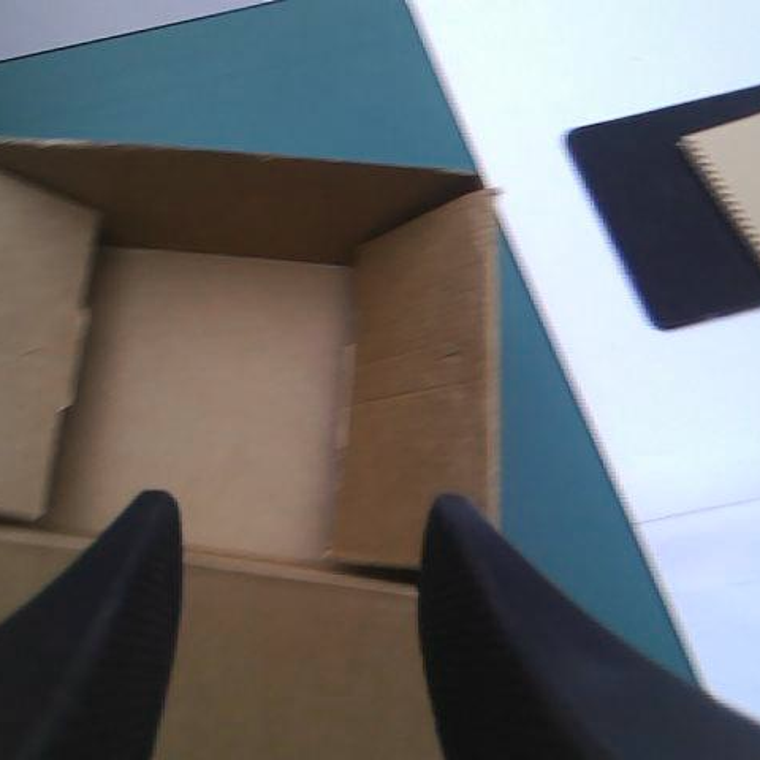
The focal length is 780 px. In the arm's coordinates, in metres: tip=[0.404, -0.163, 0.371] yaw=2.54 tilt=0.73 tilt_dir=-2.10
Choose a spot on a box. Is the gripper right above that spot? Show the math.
Box: pixel (217, 395)
Spot straight below the gripper: (327, 615)
Error right in the picture ~ -0.063 m
Error up in the picture ~ 0.117 m
Picture right, in the arm's axes = (cos(yaw), sin(yaw)) = (cos(2.54), sin(2.54)) = (-0.824, 0.566)
Picture up, in the arm's axes = (-sin(yaw), cos(yaw)) = (-0.566, -0.824)
Move = error right * picture right + error up * picture up = -0.063 * (-0.824, 0.566) + 0.117 * (-0.566, -0.824) = (-0.014, -0.132) m
New position = tip + move = (0.404, -0.163) + (-0.014, -0.132) = (0.390, -0.295) m
Length of the move = sqrt((-0.014)**2 + (-0.132)**2) = 0.133 m
Lined up (within 0.02 m)? 0.133 >= 0.02, so no
